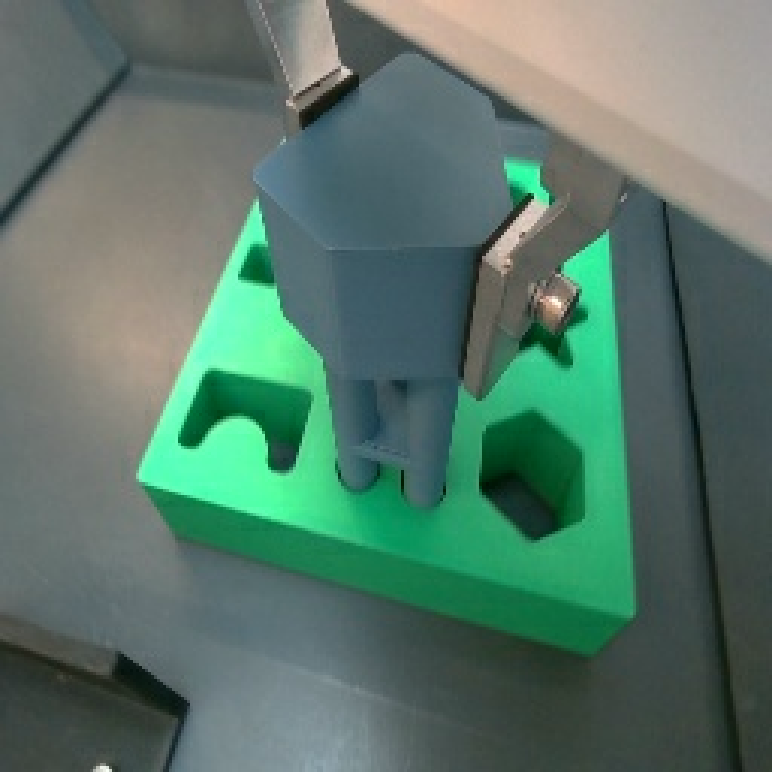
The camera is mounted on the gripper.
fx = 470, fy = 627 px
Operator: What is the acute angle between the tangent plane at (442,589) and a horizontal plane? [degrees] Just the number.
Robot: 89
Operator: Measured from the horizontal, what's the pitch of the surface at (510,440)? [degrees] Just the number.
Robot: 88
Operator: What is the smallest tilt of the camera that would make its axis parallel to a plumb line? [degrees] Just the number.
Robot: 36
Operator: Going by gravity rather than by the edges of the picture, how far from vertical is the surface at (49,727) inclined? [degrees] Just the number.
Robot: 89
